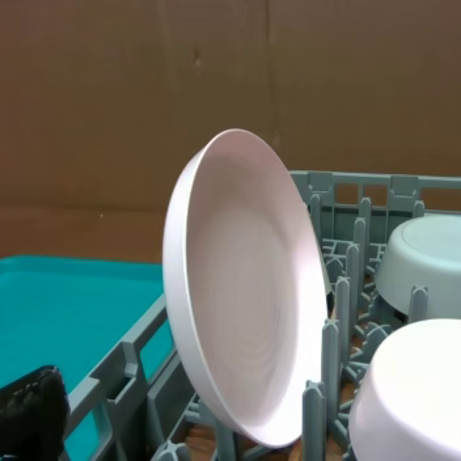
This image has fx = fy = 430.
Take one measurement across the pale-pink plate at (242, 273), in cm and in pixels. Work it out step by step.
Real size ≈ 16.4 cm
Edges: (228, 131), (260, 443)
Apparent size = √((260 - 228)² + (443 - 131)²) = 314 px
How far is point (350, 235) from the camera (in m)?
0.511
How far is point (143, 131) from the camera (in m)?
0.633
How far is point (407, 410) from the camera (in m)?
0.192
